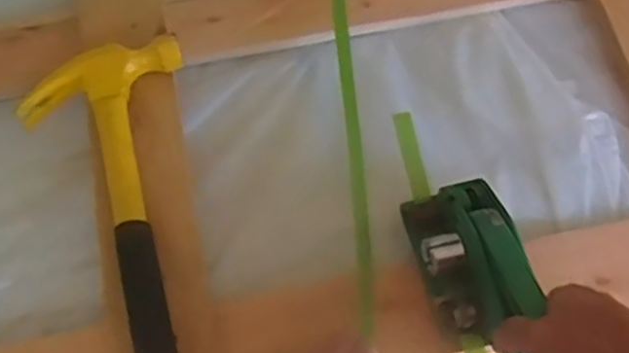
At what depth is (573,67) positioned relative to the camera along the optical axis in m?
0.713

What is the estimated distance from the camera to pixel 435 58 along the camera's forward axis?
715 mm

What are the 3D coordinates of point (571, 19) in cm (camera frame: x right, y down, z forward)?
(24.9, -15.2, 74.4)

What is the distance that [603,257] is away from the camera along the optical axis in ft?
2.038

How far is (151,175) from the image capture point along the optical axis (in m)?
0.618

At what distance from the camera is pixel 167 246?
58.6 centimetres

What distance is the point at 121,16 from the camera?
0.711 m

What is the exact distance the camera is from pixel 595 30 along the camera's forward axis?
74.1 centimetres

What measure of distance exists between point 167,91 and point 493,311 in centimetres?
33.8

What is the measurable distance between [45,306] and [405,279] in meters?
0.294

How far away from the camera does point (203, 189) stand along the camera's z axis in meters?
0.648

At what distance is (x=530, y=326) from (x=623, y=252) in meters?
0.184

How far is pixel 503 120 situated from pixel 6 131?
0.449 m

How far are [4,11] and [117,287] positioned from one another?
0.360m

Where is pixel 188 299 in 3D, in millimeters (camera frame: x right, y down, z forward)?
(-96, 94, 568)

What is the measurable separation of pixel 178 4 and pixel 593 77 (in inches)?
15.71

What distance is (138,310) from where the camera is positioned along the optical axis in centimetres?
55.3

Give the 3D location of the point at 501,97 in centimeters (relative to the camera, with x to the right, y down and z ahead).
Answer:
(16.8, -7.0, 68.4)
